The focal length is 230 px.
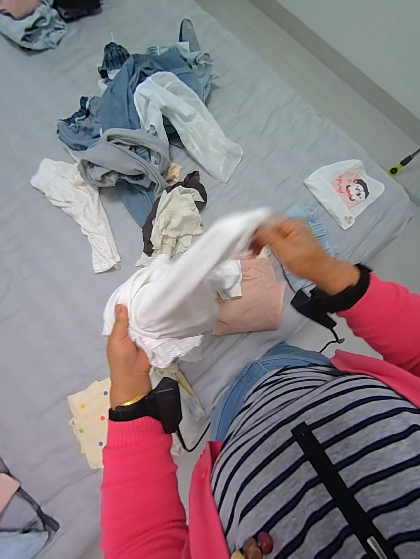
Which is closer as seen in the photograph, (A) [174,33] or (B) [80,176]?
(B) [80,176]

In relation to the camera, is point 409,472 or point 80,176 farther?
point 80,176

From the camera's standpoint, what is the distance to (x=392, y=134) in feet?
4.925

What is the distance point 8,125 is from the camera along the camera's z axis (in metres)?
0.913

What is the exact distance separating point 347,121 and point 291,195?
1.337 metres

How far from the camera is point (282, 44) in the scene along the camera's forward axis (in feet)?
5.427

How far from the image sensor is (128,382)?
0.342m

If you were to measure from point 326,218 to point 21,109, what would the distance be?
1257 mm

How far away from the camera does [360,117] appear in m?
1.586

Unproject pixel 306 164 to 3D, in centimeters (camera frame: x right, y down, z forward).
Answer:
(35.5, -42.0, 85.6)

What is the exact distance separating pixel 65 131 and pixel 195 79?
1.629ft

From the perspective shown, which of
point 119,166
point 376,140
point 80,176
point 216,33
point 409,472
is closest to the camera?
point 409,472

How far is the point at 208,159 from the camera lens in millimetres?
841

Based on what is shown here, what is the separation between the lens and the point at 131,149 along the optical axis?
74.9 cm

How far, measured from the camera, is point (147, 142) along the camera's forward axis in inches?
28.59

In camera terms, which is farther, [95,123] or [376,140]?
[376,140]

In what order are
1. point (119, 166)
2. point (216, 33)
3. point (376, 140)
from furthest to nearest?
point (376, 140) → point (216, 33) → point (119, 166)

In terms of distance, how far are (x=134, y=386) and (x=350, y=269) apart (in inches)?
13.37

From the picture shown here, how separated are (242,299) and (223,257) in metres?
0.456

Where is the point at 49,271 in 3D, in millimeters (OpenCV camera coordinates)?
(-545, -28, 793)

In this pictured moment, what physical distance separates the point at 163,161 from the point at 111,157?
16.1 centimetres

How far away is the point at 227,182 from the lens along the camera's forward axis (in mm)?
854

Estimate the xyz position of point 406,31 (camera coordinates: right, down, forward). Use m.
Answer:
(1.032, -1.303, 1.230)
